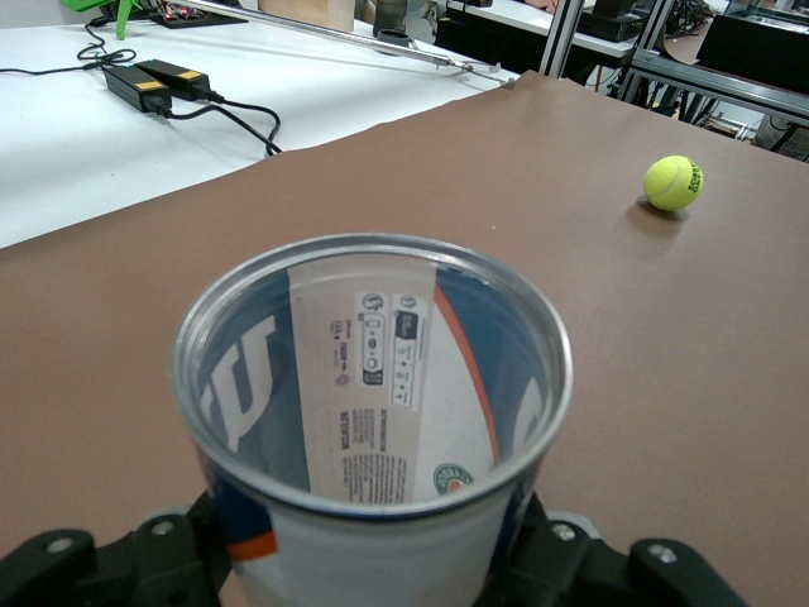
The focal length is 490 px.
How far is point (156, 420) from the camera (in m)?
0.309
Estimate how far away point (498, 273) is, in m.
0.133
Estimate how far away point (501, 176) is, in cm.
65.4
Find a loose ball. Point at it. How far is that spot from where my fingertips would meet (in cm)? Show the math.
Where the fingertips would meet: pixel (377, 494), depth: about 16.4 cm
Loose ball: pixel (674, 182), depth: about 60.0 cm
Forward = object depth - fingertip depth = 60.0 - 16.4 = 43.6 cm
Right of the fingertips: about 33.8 cm
Down from the fingertips: about -21.8 cm
Distance = sqrt(forward^2 + right^2 + down^2) = sqrt(43.6^2 + 33.8^2 + (-21.8)^2) = 59.3 cm
